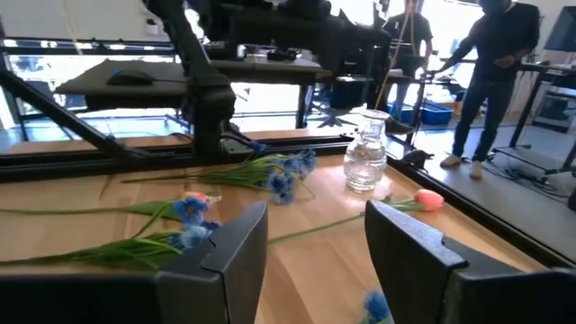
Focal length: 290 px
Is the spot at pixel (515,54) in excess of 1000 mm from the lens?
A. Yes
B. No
A
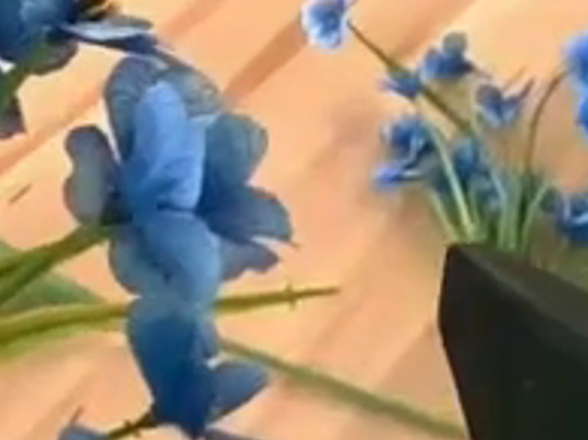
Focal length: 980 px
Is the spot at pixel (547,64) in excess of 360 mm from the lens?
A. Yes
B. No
A
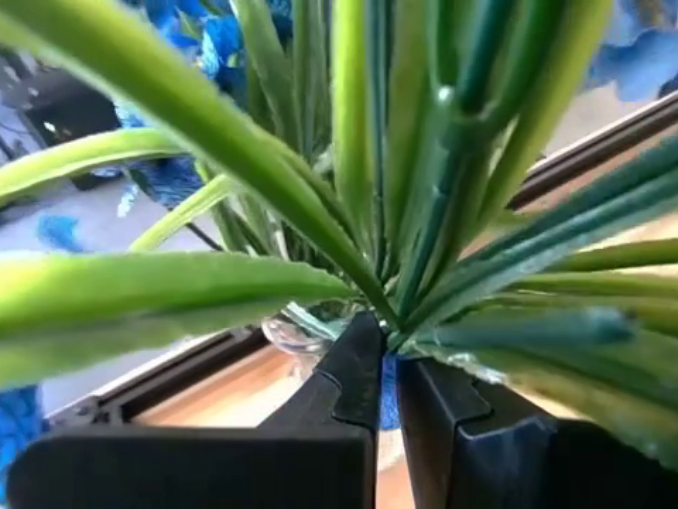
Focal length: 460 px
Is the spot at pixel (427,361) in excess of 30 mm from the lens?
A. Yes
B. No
A
